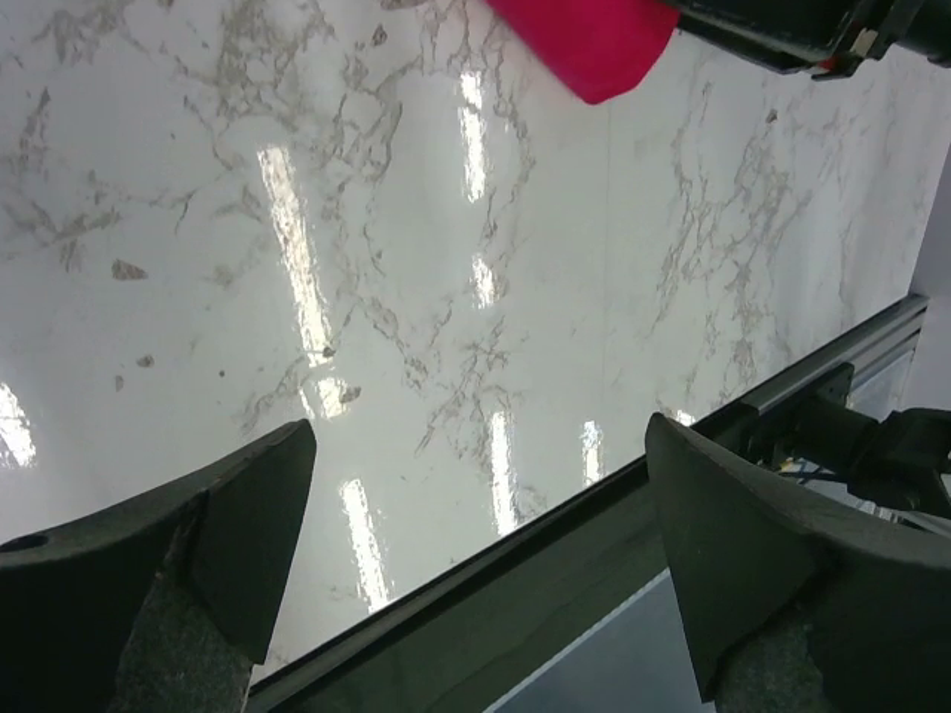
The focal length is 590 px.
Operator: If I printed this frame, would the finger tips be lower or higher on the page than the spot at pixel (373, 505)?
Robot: higher
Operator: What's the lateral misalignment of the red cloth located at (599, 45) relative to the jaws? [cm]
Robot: right by 5.2cm
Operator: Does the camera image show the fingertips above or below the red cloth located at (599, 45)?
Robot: below
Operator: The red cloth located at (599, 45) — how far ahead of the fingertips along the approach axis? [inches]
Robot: about 7.2in
